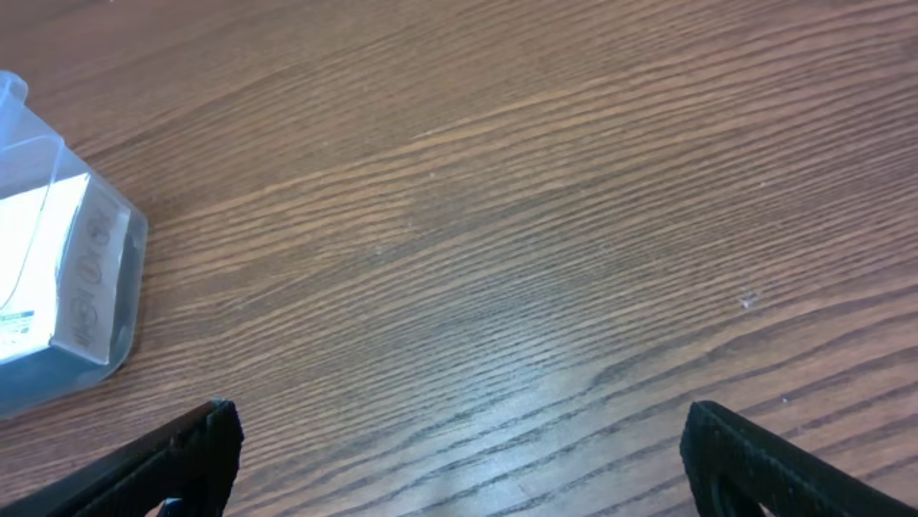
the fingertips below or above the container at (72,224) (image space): below
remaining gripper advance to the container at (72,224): 14 centimeters
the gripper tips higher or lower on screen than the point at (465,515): higher
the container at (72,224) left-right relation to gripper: left
